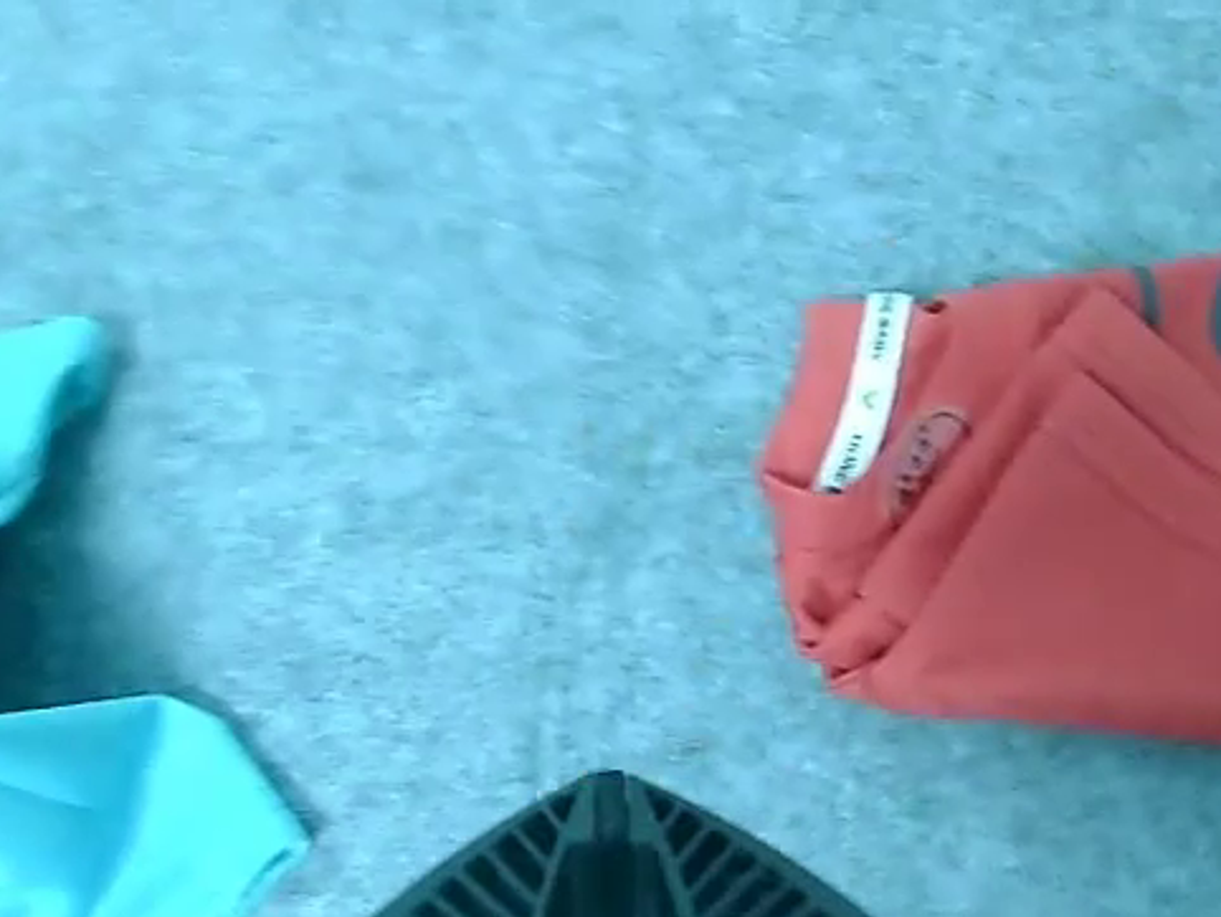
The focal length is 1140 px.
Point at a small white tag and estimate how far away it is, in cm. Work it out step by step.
Position in the image: (887, 310)
Edges: (842, 490), (895, 292)
Apparent span = sqrt((895 - 842)^2 + (490 - 292)^2) = 205 px
Real span ≈ 5.3 cm
Depth = focal length * real span / apparent span = 1140 * 5.3 / 205 = 29.5 cm
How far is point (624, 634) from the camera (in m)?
0.306
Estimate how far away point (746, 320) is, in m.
0.315
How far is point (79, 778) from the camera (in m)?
0.288
